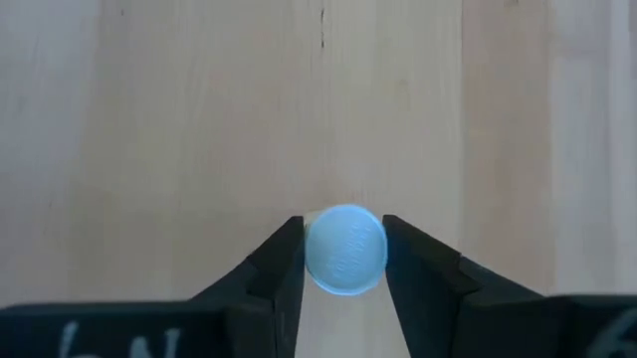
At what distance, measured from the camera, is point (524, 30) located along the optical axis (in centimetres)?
16.7

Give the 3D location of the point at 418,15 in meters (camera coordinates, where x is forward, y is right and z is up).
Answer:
(0.167, 0.053, 0.084)

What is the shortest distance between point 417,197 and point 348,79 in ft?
0.23

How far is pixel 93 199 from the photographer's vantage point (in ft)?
0.50

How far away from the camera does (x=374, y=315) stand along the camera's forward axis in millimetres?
151

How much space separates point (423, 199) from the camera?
157mm

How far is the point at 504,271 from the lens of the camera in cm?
15.4

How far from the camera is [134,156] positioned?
6.11 inches

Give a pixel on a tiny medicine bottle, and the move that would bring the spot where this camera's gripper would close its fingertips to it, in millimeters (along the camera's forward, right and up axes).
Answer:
[346,248], offset (-17, -2, -2)

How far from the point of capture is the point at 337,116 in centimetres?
16.0

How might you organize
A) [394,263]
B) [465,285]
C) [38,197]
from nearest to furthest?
[465,285] < [394,263] < [38,197]

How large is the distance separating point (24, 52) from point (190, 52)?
83 millimetres

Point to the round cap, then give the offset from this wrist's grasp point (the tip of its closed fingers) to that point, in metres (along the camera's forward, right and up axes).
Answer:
(311,253), offset (-0.017, -0.012, -0.004)

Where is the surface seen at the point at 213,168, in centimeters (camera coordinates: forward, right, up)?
(15.6, -5.1, 0.3)

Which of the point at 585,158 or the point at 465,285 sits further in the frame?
the point at 585,158

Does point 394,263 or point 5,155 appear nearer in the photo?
point 394,263

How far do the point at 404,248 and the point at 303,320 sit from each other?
0.08 metres

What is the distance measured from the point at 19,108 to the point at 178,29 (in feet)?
0.29

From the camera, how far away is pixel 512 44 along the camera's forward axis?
0.546ft
